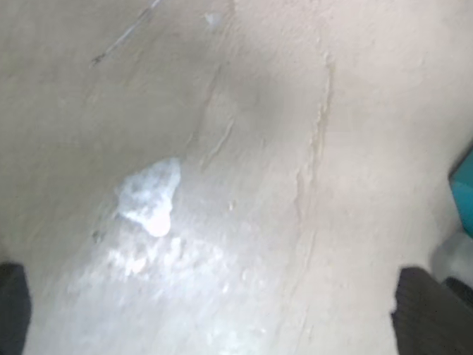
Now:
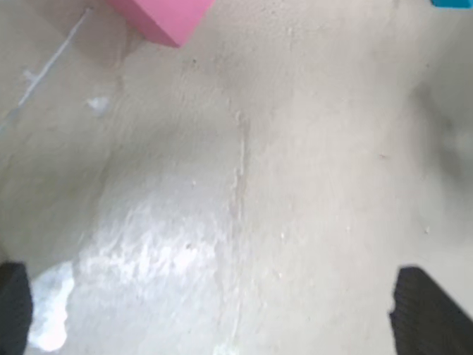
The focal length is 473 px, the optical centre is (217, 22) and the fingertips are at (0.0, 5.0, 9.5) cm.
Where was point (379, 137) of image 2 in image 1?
[446, 103]
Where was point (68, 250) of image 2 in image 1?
[178, 147]
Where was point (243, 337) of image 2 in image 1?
[314, 266]
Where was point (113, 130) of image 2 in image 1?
[222, 46]
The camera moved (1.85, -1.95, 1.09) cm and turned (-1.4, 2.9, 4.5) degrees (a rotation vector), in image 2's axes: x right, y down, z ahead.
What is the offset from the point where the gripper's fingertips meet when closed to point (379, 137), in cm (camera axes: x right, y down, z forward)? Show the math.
In image 1: (446, 103)
Lens distortion: small
With the camera's turn undone = (446, 103) rotated by (1.4, -2.9, -4.5) degrees = (421, 73)
Disparity in y = 73 - 137 = -64 px
Pixels from centre = 73 - 22 = 51 px
Depth = (focal length · move down - pixels from centre · move ahead) / disparity = (473 · (-1.95) - 51 · 1.09) / (-64) = (-922.35 - 55.59) / (-64) = -977.94 / (-64) = 15.3 cm
Right of the camera ≈ 5.2 cm
Down from the camera ≈ 3.5 cm
From the fingertips = (right, down, depth) - fingertips = (5.2, 3.5, 15.3) - (0.0, 5.0, 9.5) = (5.2, -1.5, 5.8) cm
Would closing now pinch that exact spot? no
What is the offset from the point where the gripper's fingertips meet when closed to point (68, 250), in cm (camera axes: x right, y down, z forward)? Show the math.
In image 1: (178, 147)
Lens distortion: small
With the camera's turn undone = (178, 147) rotated by (1.4, -2.9, -4.5) degrees = (164, 139)
Disparity in y = 139 - 250 = -111 px
Pixels from centre = 139 - 22 = 117 px
Depth = (focal length · move down - pixels from centre · move ahead) / disparity = (473 · (-1.95) - 117 · 1.09) / (-111) = (-922.35 - 127.53) / (-111) = -1049.88 / (-111) = 9.5 cm
Right of the camera ≈ -3.0 cm
Down from the camera ≈ 4.3 cm
From the fingertips = (right, down, depth) - fingertips = (-3.0, 4.3, 9.5) - (0.0, 5.0, 9.5) = (-3.0, -0.7, 0.0) cm
Would closing now pinch that exact spot? maybe
